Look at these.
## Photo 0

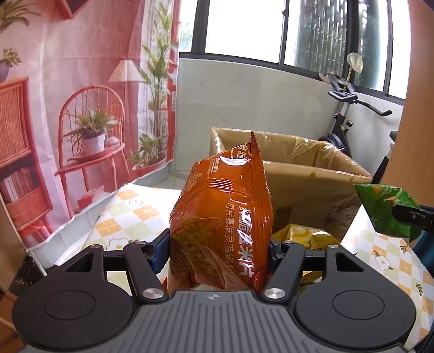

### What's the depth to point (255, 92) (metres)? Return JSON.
{"estimate_m": 1.54}

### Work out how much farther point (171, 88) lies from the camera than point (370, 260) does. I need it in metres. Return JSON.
{"estimate_m": 0.92}

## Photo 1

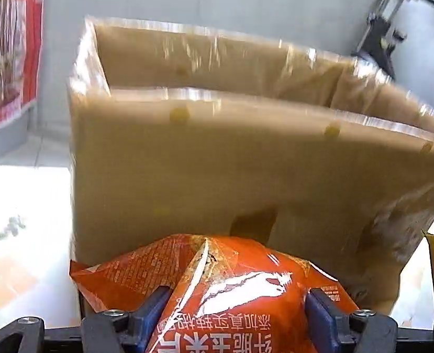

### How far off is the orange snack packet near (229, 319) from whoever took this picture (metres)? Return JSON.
{"estimate_m": 0.12}

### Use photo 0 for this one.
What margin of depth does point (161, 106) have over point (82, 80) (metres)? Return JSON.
{"estimate_m": 0.51}

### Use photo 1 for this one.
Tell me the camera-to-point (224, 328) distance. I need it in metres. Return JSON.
{"estimate_m": 0.12}

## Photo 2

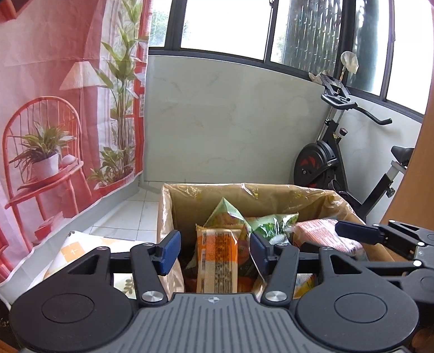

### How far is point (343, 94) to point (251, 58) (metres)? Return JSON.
{"estimate_m": 0.74}

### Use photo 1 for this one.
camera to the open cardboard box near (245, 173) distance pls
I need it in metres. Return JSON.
{"estimate_m": 0.22}

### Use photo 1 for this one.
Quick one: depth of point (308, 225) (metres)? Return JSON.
{"estimate_m": 0.25}

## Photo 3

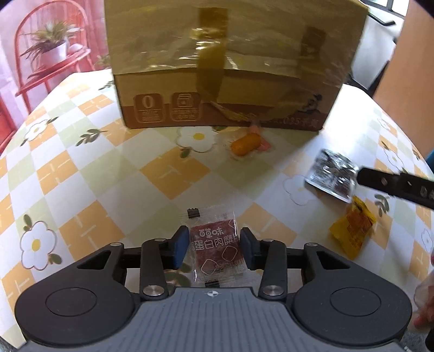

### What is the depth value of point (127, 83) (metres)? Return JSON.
{"estimate_m": 0.19}

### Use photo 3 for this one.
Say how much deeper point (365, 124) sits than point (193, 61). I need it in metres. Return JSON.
{"estimate_m": 0.15}

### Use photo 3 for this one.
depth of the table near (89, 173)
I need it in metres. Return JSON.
{"estimate_m": 0.19}

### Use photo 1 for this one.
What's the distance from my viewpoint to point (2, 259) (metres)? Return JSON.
{"estimate_m": 0.34}

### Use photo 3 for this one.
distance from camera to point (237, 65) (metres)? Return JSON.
{"estimate_m": 0.18}

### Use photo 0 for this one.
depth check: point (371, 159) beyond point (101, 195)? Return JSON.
{"estimate": true}

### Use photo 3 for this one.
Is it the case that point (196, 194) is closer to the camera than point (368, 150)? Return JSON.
{"estimate": true}

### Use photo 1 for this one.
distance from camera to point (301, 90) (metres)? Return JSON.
{"estimate_m": 0.43}

